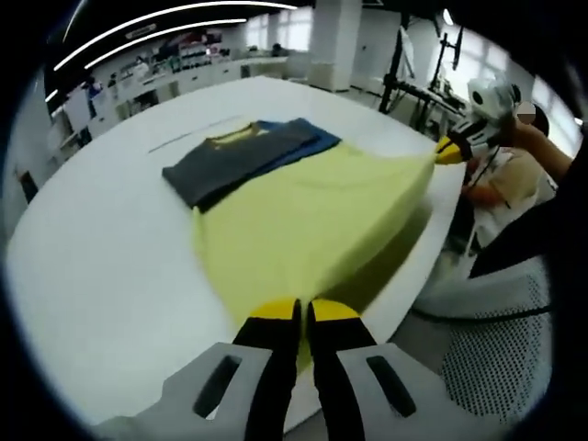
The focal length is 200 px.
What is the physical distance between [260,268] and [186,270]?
91mm

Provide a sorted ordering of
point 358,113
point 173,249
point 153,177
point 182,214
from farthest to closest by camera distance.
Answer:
point 358,113
point 153,177
point 182,214
point 173,249

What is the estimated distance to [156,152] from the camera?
1.136 feet

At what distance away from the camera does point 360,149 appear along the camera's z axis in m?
0.38

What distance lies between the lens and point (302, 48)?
11.198 feet

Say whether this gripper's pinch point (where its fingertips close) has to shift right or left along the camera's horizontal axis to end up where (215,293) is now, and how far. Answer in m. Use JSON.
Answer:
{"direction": "left", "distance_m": 0.088}

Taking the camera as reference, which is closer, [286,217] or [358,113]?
[286,217]

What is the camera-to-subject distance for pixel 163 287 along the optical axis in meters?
0.17

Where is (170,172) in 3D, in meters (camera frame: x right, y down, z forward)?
(-0.234, -0.078, 0.285)

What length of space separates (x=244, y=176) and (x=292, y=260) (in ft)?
0.53

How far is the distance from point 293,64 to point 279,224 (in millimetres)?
2490

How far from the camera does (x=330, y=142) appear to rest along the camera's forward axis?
1.226 feet

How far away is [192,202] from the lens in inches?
9.41

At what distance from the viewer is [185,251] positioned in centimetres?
20.4

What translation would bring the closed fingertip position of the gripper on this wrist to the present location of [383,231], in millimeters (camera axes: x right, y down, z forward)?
(82, -36, 54)

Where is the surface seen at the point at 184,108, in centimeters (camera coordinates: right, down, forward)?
(-44.3, -40.4, 55.4)

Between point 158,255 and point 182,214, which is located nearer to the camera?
point 158,255

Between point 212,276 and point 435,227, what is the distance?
32.5cm

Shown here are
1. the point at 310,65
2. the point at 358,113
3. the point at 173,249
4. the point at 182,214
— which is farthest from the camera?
the point at 310,65

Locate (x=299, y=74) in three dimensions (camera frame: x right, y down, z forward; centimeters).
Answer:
(-2.5, -170.7, 191.3)

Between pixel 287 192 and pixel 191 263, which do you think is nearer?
pixel 191 263

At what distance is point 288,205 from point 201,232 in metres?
0.12

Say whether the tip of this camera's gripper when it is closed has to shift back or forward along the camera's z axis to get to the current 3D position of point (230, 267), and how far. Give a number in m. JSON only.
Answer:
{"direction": "forward", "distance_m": 0.067}

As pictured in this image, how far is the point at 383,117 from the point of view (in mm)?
581

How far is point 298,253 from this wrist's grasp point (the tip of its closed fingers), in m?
0.07

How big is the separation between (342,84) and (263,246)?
4.66 meters

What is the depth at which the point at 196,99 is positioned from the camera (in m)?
0.63
